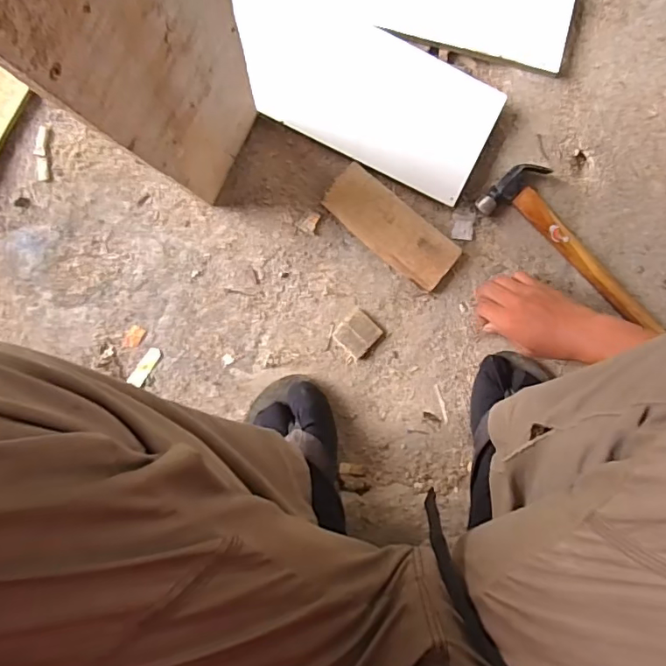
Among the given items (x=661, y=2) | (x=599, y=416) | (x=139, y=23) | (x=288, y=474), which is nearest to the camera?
(x=139, y=23)

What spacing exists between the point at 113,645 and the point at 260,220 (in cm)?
44.4

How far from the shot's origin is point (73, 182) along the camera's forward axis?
61.2 cm

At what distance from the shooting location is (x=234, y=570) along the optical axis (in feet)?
0.965

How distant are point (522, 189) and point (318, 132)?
0.252m

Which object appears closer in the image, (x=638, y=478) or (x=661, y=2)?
(x=638, y=478)

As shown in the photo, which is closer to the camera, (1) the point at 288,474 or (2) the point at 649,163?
(1) the point at 288,474

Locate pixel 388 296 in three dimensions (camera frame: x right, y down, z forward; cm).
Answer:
(7.0, -4.8, 61.6)

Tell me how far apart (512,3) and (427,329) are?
1.368 ft

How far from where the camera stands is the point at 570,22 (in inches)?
21.27

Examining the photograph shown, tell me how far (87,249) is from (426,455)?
1.547ft

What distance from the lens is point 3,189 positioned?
1.998 ft

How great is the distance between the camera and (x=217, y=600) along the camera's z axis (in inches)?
11.22

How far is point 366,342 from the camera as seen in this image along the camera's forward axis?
609mm

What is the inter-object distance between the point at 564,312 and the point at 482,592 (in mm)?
283

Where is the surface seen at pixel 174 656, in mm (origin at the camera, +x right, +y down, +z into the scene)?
(-72, 150, 273)

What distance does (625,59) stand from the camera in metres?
0.561

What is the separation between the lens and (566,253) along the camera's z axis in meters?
0.583

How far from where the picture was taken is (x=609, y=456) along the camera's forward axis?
298 millimetres

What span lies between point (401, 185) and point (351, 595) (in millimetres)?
422

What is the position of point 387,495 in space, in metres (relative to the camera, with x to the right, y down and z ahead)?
(0.068, 0.187, 0.621)

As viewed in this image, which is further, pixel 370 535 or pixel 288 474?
pixel 370 535

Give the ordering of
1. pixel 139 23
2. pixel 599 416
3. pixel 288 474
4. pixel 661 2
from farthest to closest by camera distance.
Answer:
1. pixel 661 2
2. pixel 288 474
3. pixel 599 416
4. pixel 139 23
